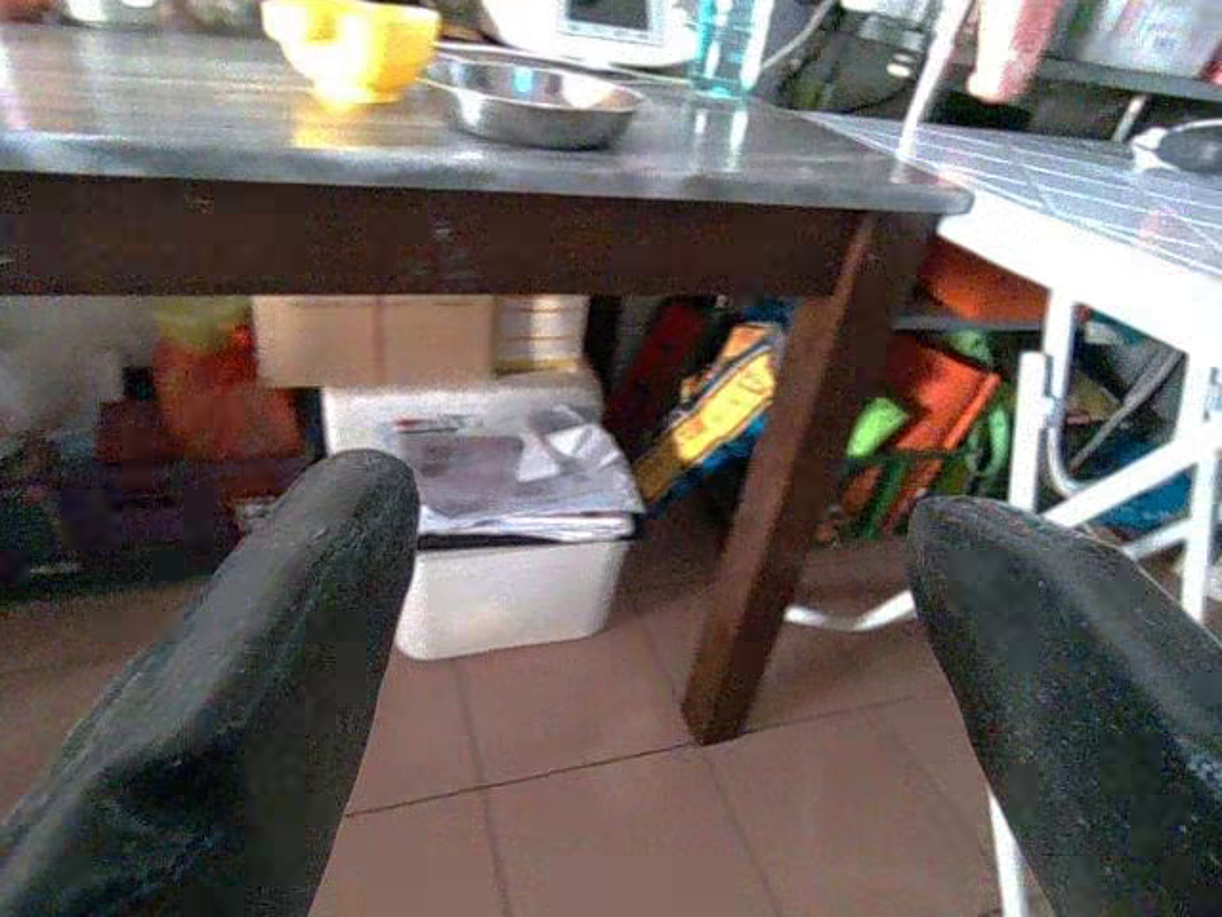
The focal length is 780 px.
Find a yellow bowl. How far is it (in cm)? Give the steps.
Location: (358, 48)
Opposite edges: (283, 51), (432, 51)
Span in pixels = 432 - 283 = 149 px
True span ≈ 10.0 cm
Distance = focal length · true span / span in pixels = 780 · 10.0 / 149 = 52.3 cm
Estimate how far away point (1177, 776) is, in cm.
5.9
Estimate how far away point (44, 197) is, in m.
0.42
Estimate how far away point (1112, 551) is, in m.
0.08
